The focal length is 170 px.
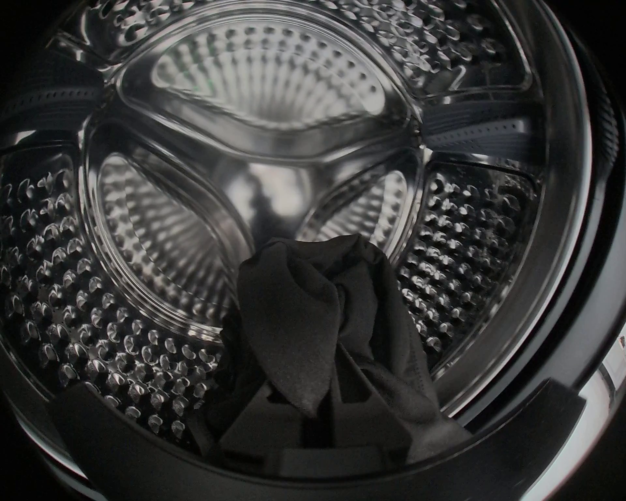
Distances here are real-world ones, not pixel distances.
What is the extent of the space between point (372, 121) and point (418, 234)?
0.20 m

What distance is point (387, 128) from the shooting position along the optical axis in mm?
191

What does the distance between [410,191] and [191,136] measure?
1.018 feet

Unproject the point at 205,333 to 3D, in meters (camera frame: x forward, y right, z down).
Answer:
(0.229, -0.172, 0.135)

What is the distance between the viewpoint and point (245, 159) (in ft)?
0.47

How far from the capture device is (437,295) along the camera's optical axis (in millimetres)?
222

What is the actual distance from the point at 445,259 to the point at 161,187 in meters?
0.38

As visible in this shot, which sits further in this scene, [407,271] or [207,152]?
[407,271]

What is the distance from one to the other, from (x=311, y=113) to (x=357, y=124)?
60 millimetres

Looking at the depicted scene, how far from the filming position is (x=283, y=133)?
0.14m

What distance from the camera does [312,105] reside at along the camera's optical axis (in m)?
0.15

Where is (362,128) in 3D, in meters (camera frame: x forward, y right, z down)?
(0.176, 0.062, -0.151)

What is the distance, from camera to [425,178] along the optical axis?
24.2 centimetres

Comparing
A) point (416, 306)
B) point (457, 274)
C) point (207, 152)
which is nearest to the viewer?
point (207, 152)

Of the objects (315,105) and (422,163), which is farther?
(422,163)

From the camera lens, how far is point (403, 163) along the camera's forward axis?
0.23 m

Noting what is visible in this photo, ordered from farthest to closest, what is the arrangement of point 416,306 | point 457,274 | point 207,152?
point 416,306 → point 457,274 → point 207,152

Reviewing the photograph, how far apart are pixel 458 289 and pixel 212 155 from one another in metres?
0.34

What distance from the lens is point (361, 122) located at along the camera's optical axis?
0.568ft

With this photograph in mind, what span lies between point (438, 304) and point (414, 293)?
0.04m

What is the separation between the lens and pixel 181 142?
117 millimetres

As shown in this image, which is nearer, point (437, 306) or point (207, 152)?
point (207, 152)

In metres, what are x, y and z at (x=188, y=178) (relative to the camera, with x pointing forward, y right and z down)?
(0.132, -0.117, -0.068)
